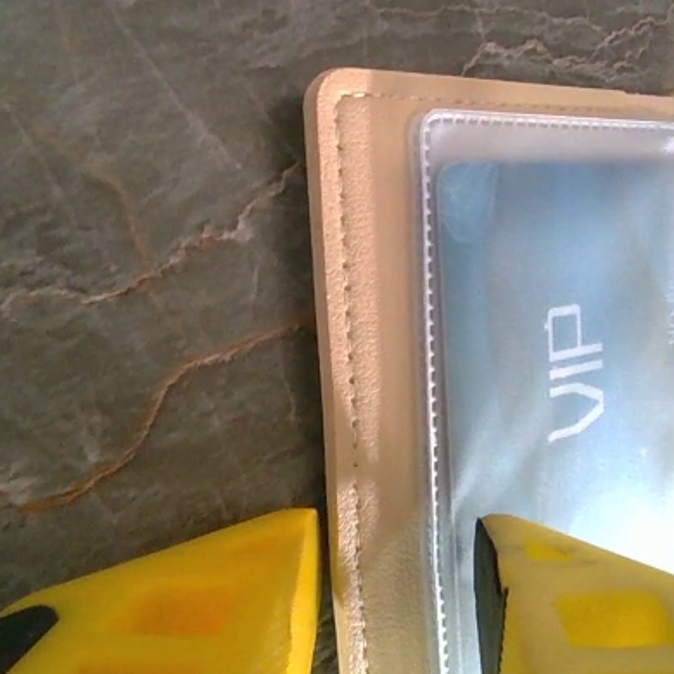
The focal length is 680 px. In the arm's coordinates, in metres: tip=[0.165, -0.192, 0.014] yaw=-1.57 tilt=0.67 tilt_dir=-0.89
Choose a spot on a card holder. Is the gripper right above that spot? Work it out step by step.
Card holder: pixel (405, 356)
Spot straight below the gripper: (392, 553)
Offset right in the image ≈ 0.001 m
Offset up in the image ≈ 0.028 m
Image right, in the arm's axes = (cos(yaw), sin(yaw)) = (cos(-1.57), sin(-1.57)) = (0.001, -1.000)
Image up, in the arm's axes = (-sin(yaw), cos(yaw)) = (1.000, 0.001)
Move = offset right × image right + offset up × image up = 0.001 × (0.001, -1.000) + 0.028 × (1.000, 0.001) = (0.028, -0.001) m
New position = tip + move = (0.165, -0.192) + (0.028, -0.001) = (0.193, -0.193) m
Length of the move = √(0.028² + (-0.001)²) = 0.028 m
Lined up (within 0.02 m)? 0.028 ≥ 0.02, so no
